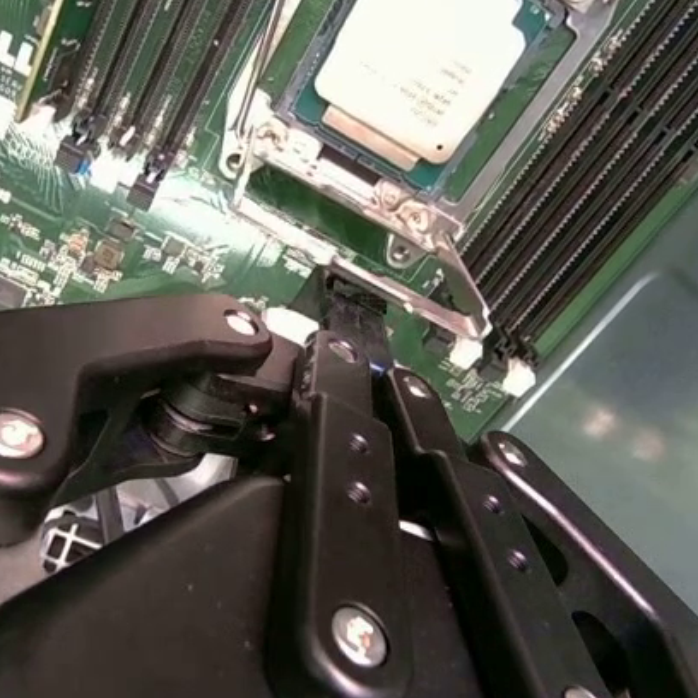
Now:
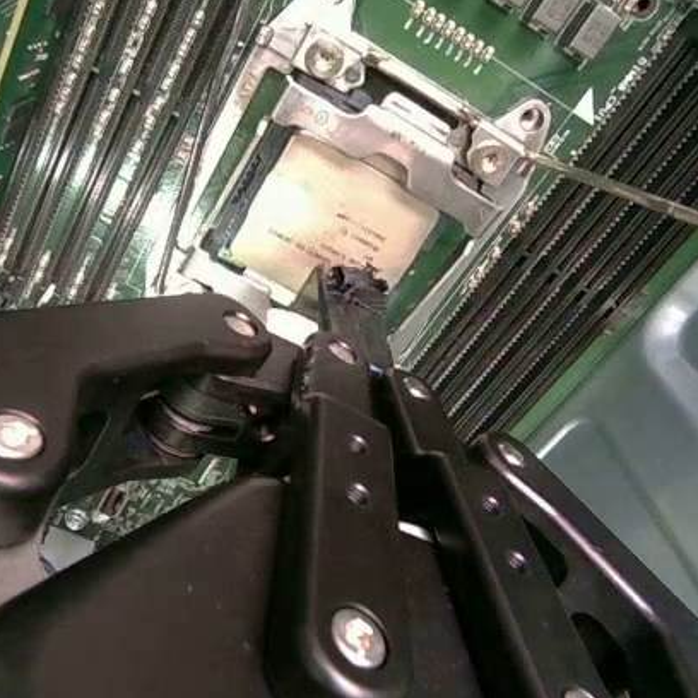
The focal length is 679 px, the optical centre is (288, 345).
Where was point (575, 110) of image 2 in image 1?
out of view
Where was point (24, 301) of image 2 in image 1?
[106, 141]
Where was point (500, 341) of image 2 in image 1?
[576, 190]
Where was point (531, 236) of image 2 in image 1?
[613, 73]
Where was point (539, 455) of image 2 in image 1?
[611, 315]
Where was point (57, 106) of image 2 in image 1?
out of view
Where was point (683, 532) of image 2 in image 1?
out of view
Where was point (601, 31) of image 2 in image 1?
out of view
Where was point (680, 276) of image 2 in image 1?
out of view
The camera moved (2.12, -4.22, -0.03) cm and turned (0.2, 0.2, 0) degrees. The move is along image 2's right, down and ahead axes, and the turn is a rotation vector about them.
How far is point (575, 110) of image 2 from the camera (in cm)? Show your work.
Same point in image 1: out of view, so can't triangulate
Estimated depth ≈ 16.1 cm
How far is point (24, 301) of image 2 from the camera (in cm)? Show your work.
Same point in image 1: (106, 141)
Lens distortion: small
Without the rotation = (106, 141) rotated by (-0.2, -0.2, 0) degrees = (104, 143)
Shift in y = 143 − 301 = -158 px
Pixels from centre = 143 − 345 = -202 px
Depth = (focal length × move down − pixels from centre × move ahead) ÷ shift = (679 × (-4.22) − (-202) × (-0.03)) ÷ (-158) = (-2865.38 − 6.06) ÷ (-158) = -2871.44 ÷ (-158) = 18.2 cm
